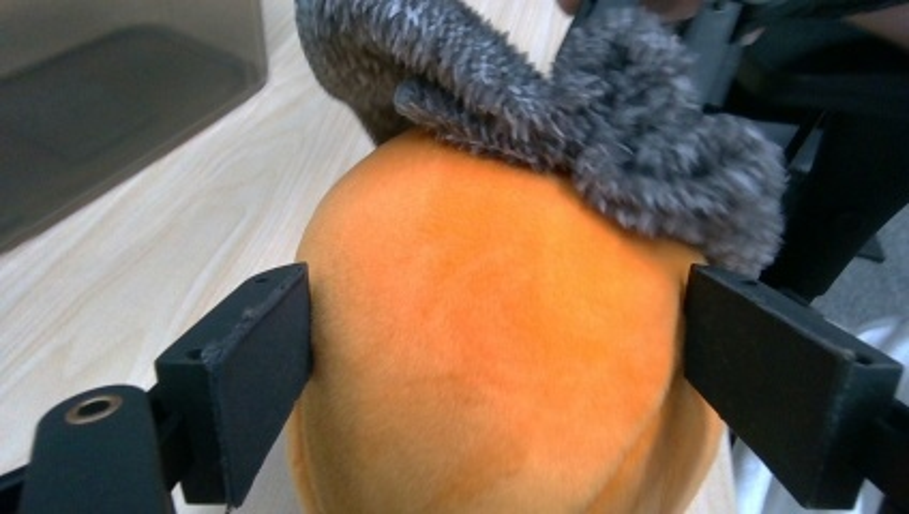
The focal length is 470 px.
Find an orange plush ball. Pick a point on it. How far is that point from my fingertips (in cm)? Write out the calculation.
Where the fingertips would meet: at (496, 283), depth ≈ 11.2 cm
Orange plush ball: at (500, 401), depth ≈ 7.8 cm
Ahead = object depth - fingertip depth = 7.8 - 11.2 = -3.4 cm
Right of the fingertips ≈ -0.3 cm
Down from the fingertips ≈ 1.8 cm
Total distance = sqrt(ahead^2 + right^2 + down^2) = sqrt((-3.4)^2 + (-0.3)^2 + 1.8^2) = 3.9 cm
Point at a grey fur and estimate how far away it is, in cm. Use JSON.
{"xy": [674, 168], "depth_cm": 9.3}
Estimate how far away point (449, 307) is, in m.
0.08
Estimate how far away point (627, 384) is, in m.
0.08
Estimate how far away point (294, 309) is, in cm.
8.6
